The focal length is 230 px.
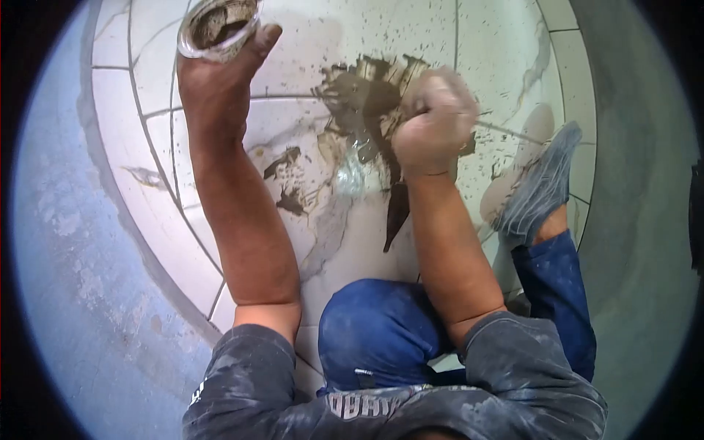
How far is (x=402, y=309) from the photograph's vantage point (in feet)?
0.945

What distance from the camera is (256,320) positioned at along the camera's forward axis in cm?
22.5

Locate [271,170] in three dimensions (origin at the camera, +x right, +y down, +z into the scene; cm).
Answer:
(-11.7, -6.2, 27.5)

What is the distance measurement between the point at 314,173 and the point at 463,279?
22.7 centimetres

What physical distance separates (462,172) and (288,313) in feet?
1.086

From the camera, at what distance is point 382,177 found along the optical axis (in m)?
0.310

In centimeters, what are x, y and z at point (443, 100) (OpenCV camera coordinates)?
(6.0, -8.6, 14.2)

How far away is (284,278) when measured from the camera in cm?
26.1

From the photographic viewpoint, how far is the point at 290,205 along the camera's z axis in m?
0.301

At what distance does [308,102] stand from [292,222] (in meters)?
0.166

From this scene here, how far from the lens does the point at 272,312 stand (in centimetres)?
25.0

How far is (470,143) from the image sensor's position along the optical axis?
314mm

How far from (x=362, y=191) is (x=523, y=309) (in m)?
0.592

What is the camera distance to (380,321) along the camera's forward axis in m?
0.259

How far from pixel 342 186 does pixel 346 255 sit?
112 millimetres

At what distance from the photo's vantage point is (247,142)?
25.2cm

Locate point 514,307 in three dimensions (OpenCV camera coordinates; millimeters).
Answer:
(457, 265, 520)
